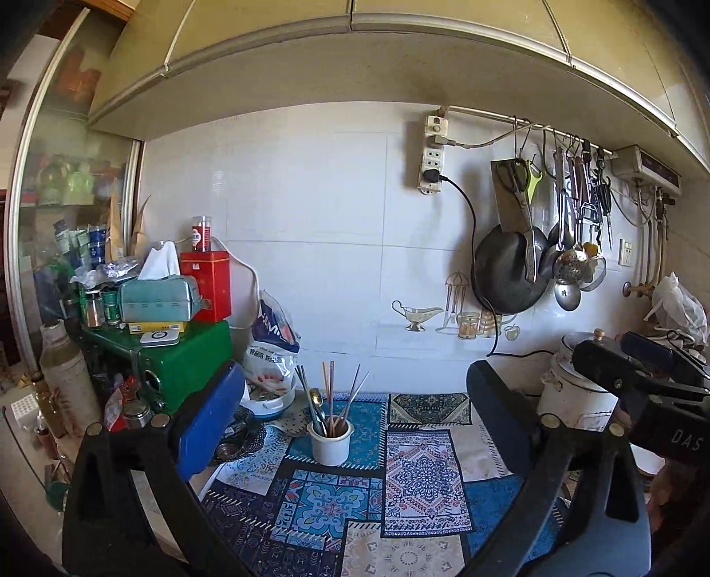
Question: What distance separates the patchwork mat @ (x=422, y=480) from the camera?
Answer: 46.4 cm

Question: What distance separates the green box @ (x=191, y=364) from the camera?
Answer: 52.5 cm

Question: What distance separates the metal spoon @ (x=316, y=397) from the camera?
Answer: 55.8 cm

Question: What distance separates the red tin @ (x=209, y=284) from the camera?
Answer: 64.0 cm

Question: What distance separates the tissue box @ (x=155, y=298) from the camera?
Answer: 51.8 cm

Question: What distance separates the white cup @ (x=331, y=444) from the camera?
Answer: 48.5 cm

